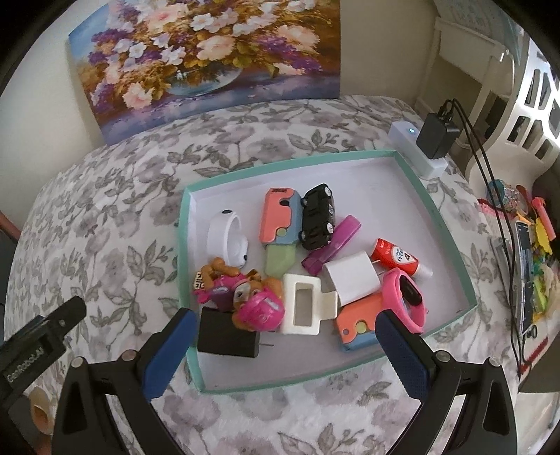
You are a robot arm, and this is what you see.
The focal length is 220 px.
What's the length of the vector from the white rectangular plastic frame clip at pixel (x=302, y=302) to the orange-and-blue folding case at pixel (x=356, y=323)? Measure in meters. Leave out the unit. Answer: 0.051
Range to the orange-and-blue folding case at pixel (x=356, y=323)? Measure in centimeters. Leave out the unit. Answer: 17.0
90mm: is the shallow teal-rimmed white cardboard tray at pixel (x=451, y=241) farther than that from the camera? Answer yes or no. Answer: Yes.
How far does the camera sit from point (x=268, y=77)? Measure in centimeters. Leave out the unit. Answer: 33.2
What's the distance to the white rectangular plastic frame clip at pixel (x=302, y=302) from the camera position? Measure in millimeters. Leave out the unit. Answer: 181
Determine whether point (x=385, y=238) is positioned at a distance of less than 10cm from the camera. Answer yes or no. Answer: No.
